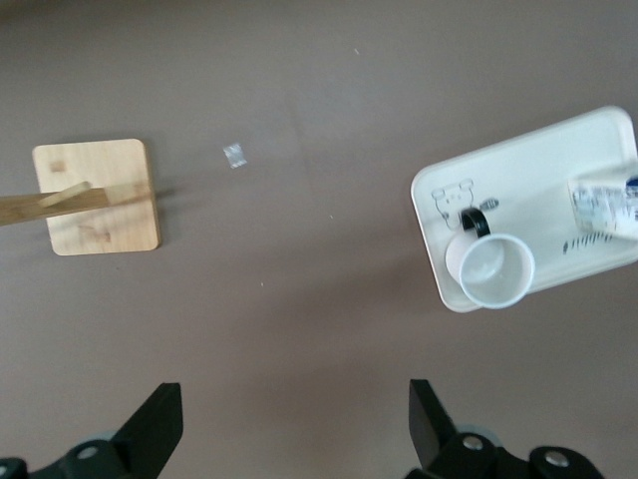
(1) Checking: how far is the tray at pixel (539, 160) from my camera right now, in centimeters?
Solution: I'd estimate 53.1 centimeters.
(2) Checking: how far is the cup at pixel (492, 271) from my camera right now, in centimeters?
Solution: I'd estimate 56.6 centimeters.
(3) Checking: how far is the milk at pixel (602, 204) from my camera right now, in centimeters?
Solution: I'd estimate 48.3 centimeters.
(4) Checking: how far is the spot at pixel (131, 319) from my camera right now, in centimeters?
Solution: I'd estimate 60.0 centimeters.
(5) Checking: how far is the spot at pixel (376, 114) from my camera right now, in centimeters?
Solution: I'd estimate 52.9 centimeters.
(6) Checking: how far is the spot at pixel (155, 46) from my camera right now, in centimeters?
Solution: I'd estimate 52.0 centimeters.
